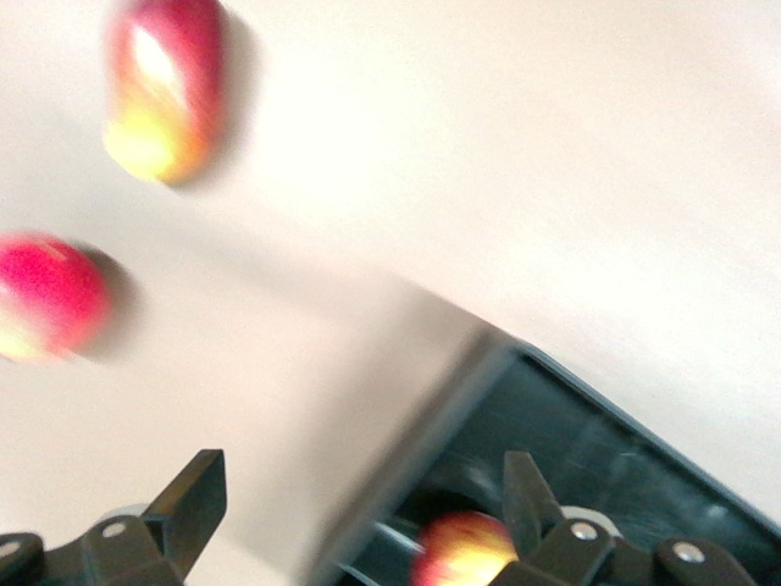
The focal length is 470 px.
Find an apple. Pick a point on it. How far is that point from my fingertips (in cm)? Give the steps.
Where the fingertips would meet: at (364, 477), depth ≈ 16.4 cm
Apple: at (53, 287), depth ≈ 28.9 cm
Forward = object depth - fingertip depth = 28.9 - 16.4 = 12.5 cm
Right of the fingertips ≈ -20.0 cm
Down from the fingertips ≈ -6.9 cm
Distance = √(forward² + right² + down²) = √(12.5² + (-20.0)² + (-6.9)²) = 24.6 cm
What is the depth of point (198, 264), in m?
0.340
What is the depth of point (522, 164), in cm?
32.0
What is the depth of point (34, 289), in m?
0.284
